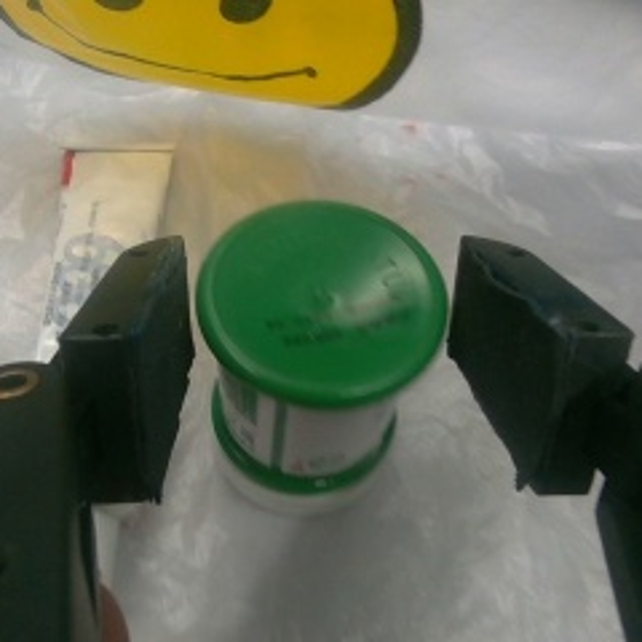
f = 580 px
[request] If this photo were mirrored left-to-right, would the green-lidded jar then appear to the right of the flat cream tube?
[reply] no
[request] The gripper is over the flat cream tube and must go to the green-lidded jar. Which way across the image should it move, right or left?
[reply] right
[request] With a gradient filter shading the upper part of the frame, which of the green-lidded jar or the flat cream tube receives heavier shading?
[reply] the flat cream tube
